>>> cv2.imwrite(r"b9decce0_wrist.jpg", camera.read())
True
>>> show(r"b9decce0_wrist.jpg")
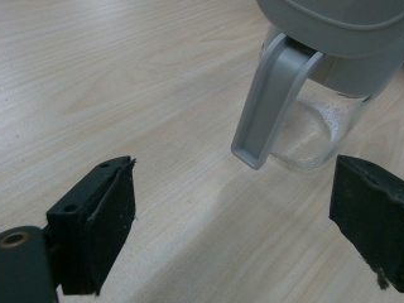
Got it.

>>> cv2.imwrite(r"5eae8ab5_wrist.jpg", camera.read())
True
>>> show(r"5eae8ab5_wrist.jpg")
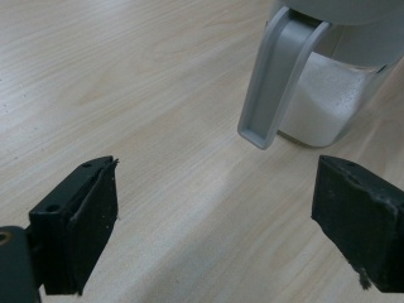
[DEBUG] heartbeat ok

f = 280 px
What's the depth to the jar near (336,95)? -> Depth: 0.158 meters.
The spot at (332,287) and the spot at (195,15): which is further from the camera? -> The spot at (195,15) is further.
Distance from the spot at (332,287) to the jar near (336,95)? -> The distance is about 0.103 meters.
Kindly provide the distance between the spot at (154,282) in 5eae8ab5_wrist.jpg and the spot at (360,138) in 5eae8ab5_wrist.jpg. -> Estimated: 0.170 meters.
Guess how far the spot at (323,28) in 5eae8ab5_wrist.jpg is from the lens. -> 0.118 meters or so.
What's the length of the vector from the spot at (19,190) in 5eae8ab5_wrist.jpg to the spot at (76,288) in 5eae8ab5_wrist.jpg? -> It's about 0.123 meters.
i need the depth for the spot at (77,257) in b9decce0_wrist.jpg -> I'd say 0.067 meters.
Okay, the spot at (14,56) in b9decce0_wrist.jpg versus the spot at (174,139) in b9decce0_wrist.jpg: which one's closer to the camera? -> The spot at (174,139) in b9decce0_wrist.jpg is the nearer one.
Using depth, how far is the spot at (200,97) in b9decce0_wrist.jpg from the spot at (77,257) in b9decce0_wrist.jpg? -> The distance is about 0.181 meters.
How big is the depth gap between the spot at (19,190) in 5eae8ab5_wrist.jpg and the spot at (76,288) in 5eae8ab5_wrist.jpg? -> 0.094 meters, approximately.
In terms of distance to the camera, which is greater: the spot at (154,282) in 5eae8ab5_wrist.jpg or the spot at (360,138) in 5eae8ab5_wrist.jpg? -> The spot at (360,138) in 5eae8ab5_wrist.jpg is further.
